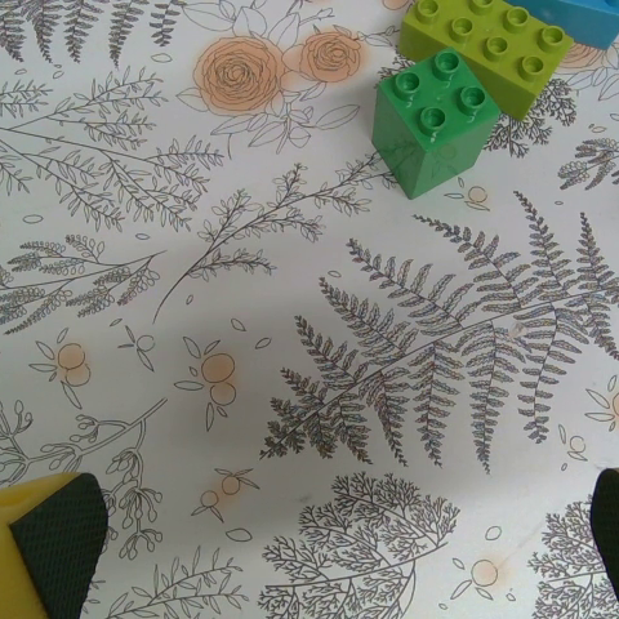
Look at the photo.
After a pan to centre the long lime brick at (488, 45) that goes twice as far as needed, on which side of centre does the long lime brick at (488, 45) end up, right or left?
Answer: Left
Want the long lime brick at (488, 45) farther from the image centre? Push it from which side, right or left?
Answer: Left
